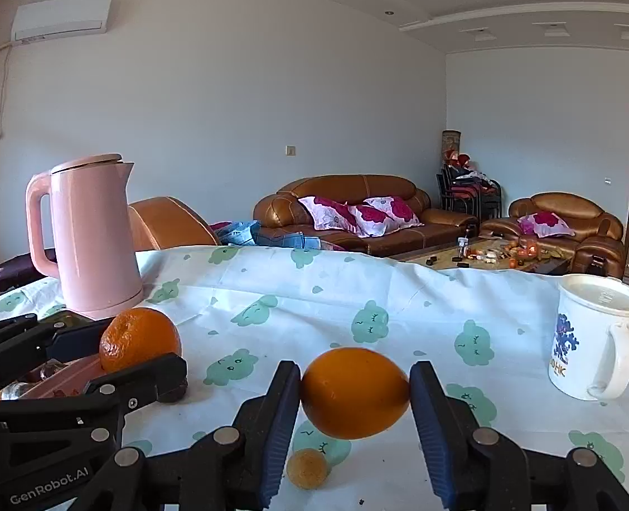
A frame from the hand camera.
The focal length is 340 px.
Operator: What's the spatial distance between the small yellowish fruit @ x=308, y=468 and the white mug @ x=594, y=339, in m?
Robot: 0.240
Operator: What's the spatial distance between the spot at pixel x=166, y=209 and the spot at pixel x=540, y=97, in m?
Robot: 4.201
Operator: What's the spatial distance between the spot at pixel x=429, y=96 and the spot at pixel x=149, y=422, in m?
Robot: 4.725
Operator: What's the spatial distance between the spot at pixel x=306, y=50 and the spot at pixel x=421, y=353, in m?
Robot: 3.323
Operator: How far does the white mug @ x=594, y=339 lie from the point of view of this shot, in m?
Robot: 0.202
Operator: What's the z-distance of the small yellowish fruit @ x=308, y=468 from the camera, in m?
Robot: 0.172
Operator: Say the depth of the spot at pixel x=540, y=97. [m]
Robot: 3.211
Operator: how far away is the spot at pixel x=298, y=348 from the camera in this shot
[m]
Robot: 0.345
